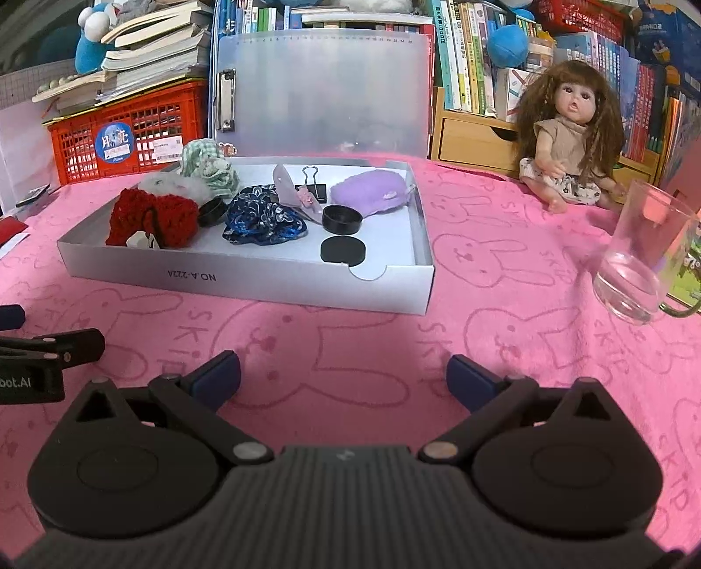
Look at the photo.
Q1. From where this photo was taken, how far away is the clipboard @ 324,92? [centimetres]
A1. around 43.1 centimetres

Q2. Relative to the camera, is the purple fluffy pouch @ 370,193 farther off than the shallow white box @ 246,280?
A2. yes

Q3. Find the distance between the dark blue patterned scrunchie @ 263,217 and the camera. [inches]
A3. around 9.6 inches

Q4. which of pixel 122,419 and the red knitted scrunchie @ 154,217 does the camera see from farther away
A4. the red knitted scrunchie @ 154,217

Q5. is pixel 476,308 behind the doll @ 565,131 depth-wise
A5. no

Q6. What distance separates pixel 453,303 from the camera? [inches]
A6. around 8.1 inches

